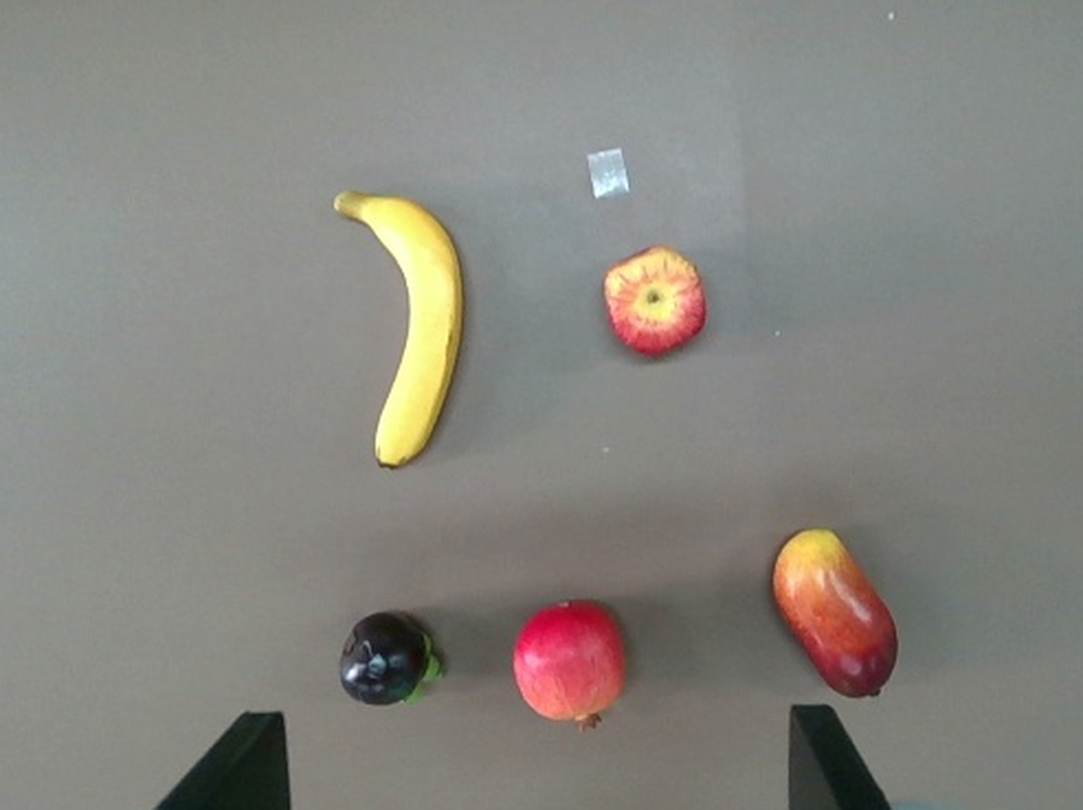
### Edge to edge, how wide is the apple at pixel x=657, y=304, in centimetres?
6.1 cm wide.

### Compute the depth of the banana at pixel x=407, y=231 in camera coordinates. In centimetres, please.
Around 56.6 cm.

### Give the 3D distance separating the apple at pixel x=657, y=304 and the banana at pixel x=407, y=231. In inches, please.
Around 6.9 in.

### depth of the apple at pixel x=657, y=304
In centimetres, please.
It's about 53.5 cm away.

